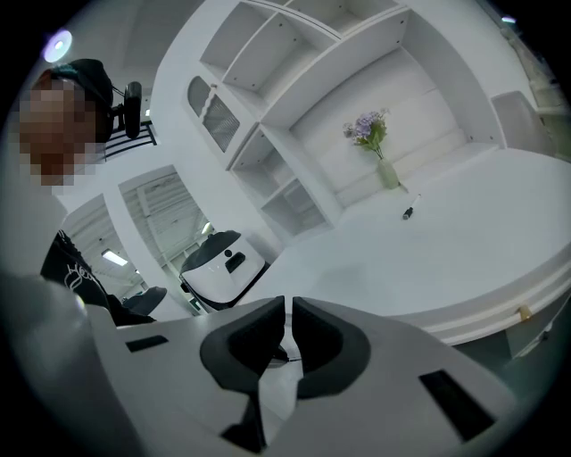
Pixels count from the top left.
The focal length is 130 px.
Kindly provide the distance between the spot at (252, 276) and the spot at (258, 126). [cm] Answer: 90.6 cm.
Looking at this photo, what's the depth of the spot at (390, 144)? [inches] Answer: 17.5 in.
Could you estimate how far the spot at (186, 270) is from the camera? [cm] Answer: 78.2 cm.
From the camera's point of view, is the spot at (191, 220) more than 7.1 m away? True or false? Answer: False.
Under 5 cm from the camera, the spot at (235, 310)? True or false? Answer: False.
